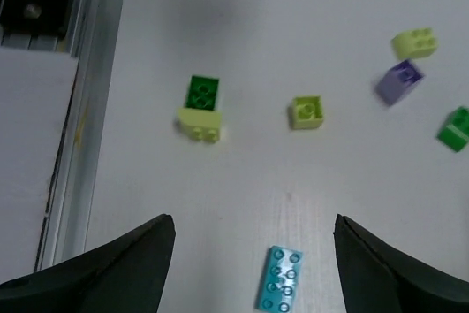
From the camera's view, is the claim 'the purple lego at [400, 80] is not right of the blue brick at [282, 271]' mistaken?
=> yes
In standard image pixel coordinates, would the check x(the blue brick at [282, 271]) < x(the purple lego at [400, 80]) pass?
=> yes
